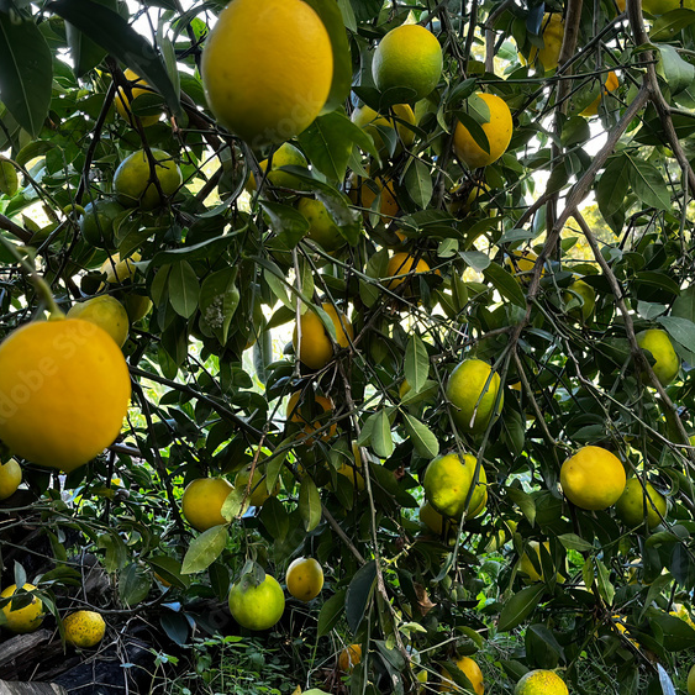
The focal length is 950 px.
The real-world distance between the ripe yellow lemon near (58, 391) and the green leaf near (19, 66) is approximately 9.9 in.
